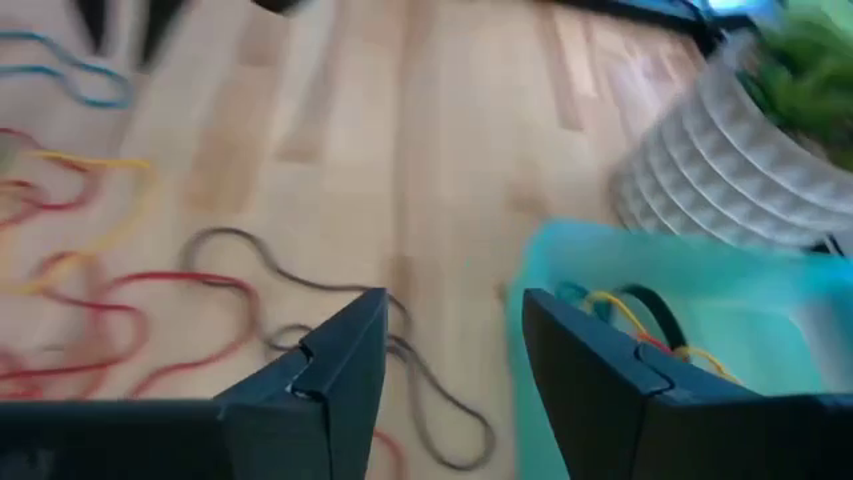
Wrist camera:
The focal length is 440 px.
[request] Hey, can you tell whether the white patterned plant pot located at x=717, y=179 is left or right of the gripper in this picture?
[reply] right
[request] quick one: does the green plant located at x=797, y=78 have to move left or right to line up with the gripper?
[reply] left
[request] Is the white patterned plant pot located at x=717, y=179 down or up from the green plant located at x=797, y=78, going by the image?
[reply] down
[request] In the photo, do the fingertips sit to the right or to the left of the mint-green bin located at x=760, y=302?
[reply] left
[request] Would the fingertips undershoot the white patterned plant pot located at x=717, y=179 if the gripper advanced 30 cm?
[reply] no
